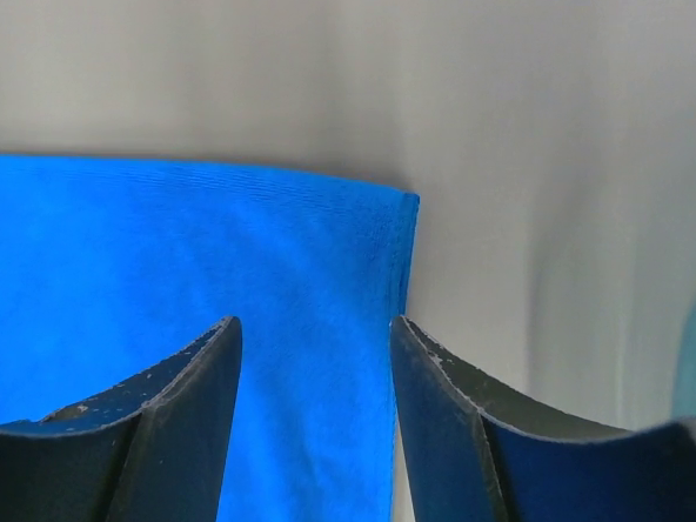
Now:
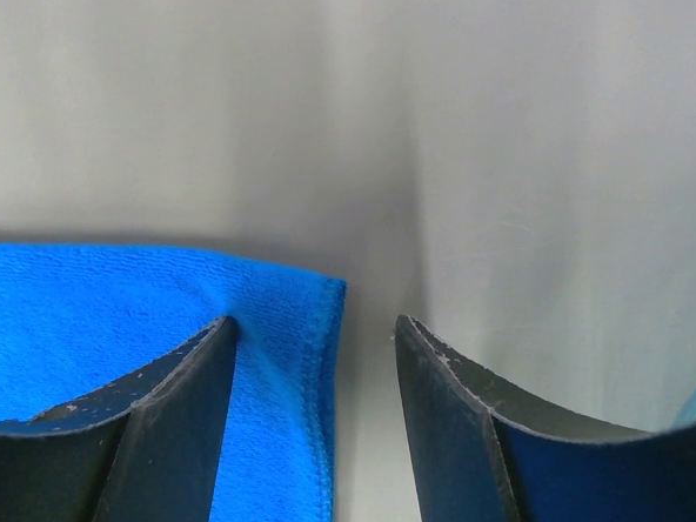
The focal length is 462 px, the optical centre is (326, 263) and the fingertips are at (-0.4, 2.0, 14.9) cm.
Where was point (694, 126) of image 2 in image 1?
out of view
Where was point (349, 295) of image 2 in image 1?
[422, 208]
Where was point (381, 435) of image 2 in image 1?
[451, 312]
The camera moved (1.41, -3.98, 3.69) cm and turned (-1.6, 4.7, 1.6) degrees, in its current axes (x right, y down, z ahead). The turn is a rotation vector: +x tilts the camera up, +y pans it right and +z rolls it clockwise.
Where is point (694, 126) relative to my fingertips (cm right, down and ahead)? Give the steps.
In image 1: out of view, so can't triangulate
Depth by eye ≈ 13.5 cm
Right of the camera ≈ 10.9 cm
Down from the camera ≈ -4.1 cm
Offset = (right, down, depth) - fingertips = (10.9, -4.1, 13.5) - (-0.4, 2.0, 14.9) = (11.3, -6.1, -1.4) cm
If I closed now, would that point be between the fingertips? no
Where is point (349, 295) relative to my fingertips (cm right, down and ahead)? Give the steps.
In image 1: (422, 208)
Lens distortion: small
With the camera's turn undone = (422, 208) rotated by (1.6, -4.7, -1.6) degrees = (382, 194)
Shift in y = 194 - 295 = -101 px
Pixels from centre = 194 - 263 = -69 px
Depth = (focal length * move down - pixels from centre * move ahead) / shift = (462 * (-3.98) - (-69) * 3.69) / (-101) = (-1838.76 - (-254.61)) / (-101) = -1584.15 / (-101) = 15.7 cm
Right of the camera = (x - centre x) * depth / focal length = (349 - 326) * 15.7 / 462 = 0.8 cm
Down from the camera = (y - centre y) * depth / focal length = (295 - 263) * 15.7 / 462 = 1.1 cm
Offset = (right, down, depth) - fingertips = (0.8, 1.1, 15.7) - (-0.4, 2.0, 14.9) = (1.2, -0.9, 0.8) cm
If I closed now, would that point be between the fingertips? maybe
